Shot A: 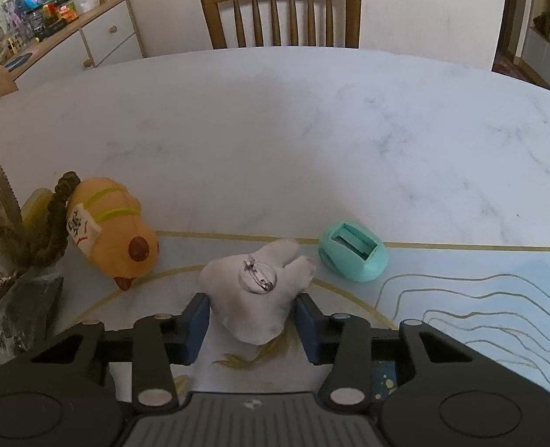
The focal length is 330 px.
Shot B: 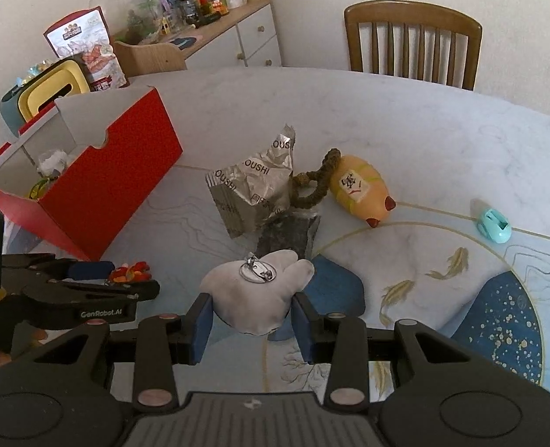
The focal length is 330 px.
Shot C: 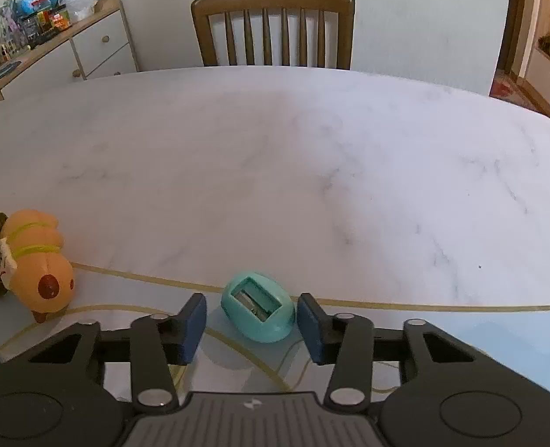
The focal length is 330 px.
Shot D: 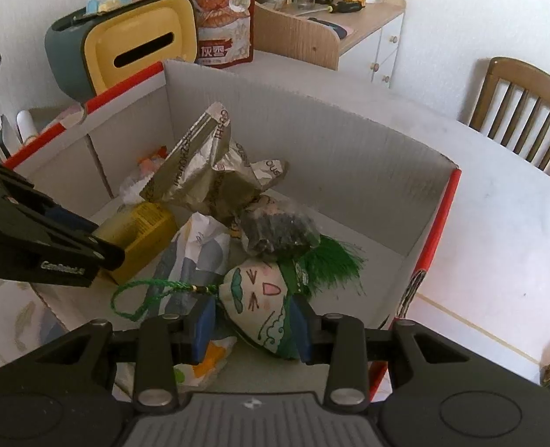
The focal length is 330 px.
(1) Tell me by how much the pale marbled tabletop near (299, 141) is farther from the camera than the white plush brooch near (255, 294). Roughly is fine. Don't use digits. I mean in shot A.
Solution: Twelve centimetres
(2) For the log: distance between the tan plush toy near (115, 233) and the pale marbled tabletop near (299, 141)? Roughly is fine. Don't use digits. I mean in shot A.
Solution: Sixteen centimetres
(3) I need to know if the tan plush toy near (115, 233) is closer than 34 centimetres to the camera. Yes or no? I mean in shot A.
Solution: Yes
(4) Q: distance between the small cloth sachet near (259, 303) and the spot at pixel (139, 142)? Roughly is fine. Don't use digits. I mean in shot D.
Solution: Twenty-one centimetres
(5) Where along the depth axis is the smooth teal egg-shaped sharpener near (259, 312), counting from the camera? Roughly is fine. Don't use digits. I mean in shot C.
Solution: Fifteen centimetres
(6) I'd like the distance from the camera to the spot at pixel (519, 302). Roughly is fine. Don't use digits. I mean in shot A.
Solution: Sixteen centimetres
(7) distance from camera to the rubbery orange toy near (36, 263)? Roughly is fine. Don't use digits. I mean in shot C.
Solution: Fifteen centimetres
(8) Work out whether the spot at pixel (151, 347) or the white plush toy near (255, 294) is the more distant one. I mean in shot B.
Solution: The white plush toy near (255, 294)
